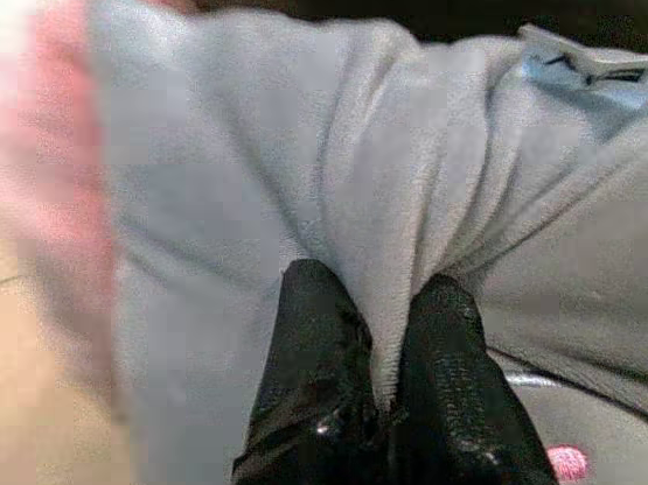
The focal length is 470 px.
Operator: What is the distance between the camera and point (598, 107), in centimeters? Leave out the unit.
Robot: 9.2
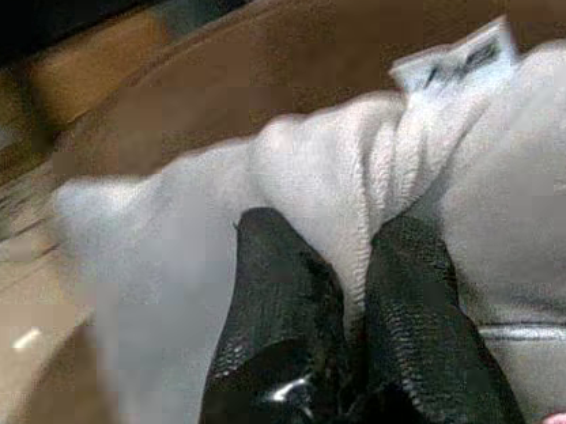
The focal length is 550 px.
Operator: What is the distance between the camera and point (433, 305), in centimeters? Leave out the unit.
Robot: 6.9
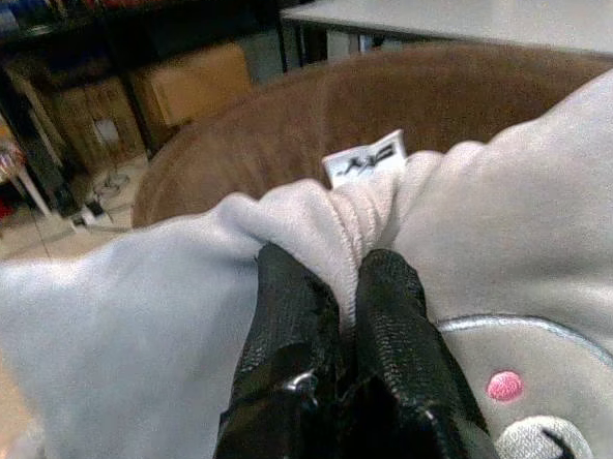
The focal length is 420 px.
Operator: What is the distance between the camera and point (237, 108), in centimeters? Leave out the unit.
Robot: 63.3
